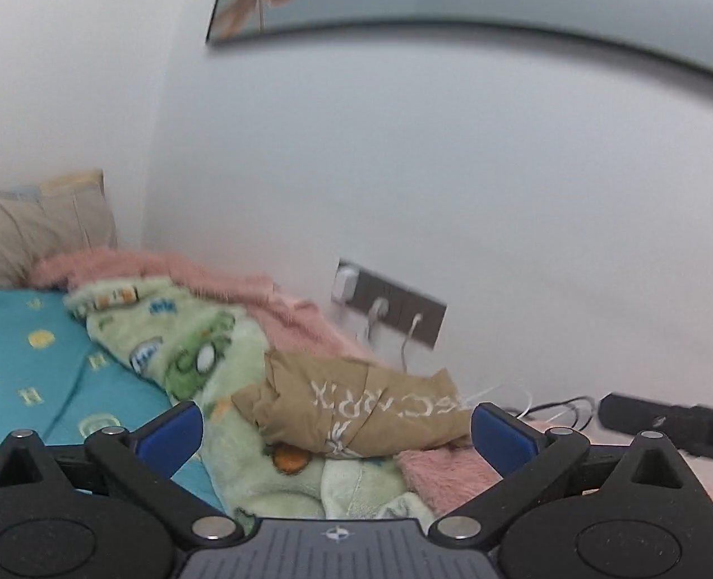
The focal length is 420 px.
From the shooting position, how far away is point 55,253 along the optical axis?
1.006 metres

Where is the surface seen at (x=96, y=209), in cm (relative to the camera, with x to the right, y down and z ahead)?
(-85.0, -27.3, 116.5)

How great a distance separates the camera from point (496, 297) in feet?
2.220

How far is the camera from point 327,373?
1.730 feet

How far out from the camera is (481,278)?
689 mm

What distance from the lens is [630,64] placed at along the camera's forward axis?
48.2 cm

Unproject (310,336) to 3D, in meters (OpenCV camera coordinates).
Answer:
(-0.078, 0.080, 0.704)

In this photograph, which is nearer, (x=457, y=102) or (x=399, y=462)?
(x=399, y=462)

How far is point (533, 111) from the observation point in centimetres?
59.9

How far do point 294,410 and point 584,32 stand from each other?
700 mm

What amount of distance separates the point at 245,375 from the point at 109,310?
453mm

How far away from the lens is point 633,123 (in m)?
0.501

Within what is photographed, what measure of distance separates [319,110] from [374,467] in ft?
2.448

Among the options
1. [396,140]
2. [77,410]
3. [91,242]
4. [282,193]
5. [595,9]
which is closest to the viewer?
[595,9]

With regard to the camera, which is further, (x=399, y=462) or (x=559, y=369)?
(x=559, y=369)

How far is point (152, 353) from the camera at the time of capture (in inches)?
28.20

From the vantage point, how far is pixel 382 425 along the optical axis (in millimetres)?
450

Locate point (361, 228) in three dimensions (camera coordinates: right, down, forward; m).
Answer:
(0.010, -0.121, 0.832)

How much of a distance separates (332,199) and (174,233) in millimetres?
701

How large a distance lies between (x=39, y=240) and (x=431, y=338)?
1.115 meters

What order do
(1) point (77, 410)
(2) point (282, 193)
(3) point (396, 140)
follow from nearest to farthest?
1. (1) point (77, 410)
2. (3) point (396, 140)
3. (2) point (282, 193)

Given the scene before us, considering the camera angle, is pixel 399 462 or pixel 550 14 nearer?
pixel 399 462

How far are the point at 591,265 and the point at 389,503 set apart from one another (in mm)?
460
